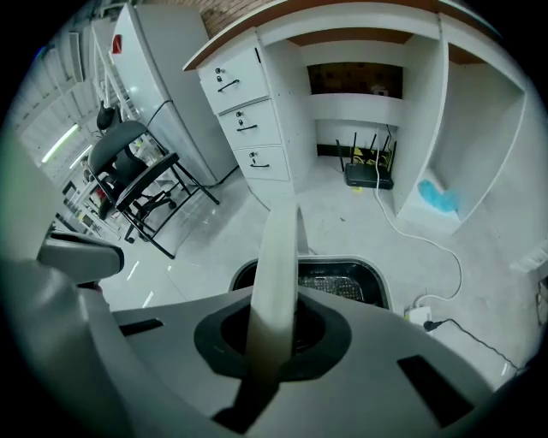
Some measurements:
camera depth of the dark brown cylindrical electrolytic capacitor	not in frame
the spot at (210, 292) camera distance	454mm
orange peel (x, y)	not visible
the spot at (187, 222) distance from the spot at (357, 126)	1272mm
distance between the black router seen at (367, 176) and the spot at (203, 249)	952mm
